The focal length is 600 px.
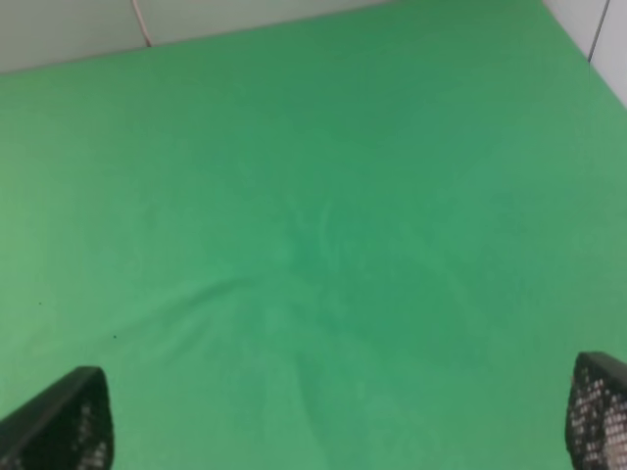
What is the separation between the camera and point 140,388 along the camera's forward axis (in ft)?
1.29

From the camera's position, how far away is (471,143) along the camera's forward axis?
20.43 inches

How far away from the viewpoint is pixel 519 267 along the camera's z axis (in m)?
0.43

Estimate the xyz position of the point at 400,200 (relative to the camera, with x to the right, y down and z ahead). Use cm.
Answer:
(6.8, -2.9, 48.2)

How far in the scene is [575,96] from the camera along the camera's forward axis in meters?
0.55

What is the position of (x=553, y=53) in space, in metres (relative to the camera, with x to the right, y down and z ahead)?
(0.233, -0.179, 0.593)

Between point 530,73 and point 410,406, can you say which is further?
point 530,73

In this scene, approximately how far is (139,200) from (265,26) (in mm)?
273

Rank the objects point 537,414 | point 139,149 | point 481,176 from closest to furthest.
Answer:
1. point 537,414
2. point 481,176
3. point 139,149

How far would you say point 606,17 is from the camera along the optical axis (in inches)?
21.64

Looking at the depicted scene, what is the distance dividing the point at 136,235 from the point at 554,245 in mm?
321

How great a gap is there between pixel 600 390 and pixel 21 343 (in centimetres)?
41.3

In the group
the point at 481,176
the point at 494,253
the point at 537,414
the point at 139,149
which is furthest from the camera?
the point at 139,149

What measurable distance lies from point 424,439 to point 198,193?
0.882 ft

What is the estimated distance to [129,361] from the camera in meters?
0.41

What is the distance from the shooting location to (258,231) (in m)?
0.47

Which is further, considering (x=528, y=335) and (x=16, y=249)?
(x=16, y=249)

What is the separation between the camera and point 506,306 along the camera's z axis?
41.2cm

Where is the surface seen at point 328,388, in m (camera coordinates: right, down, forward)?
(0.008, 0.098, 0.384)

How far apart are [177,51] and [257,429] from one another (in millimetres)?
433

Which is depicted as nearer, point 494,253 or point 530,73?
point 494,253

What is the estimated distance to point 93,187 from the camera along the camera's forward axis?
1.695ft

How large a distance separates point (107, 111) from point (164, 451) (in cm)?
35.1
